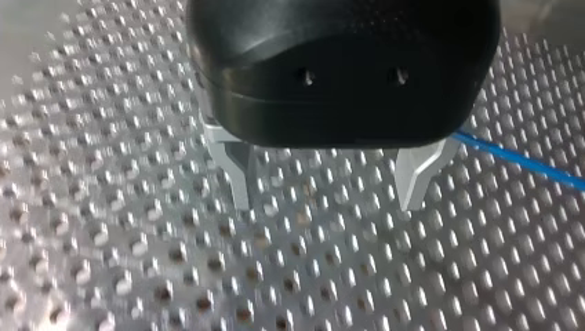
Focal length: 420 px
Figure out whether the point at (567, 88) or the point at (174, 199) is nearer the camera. I'd say the point at (174, 199).
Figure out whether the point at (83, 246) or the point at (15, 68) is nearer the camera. I'd say the point at (83, 246).
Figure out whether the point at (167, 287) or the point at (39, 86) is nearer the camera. I'd say the point at (167, 287).
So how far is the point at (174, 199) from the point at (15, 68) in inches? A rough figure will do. approx 5 inches
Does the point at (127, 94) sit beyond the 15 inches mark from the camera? no
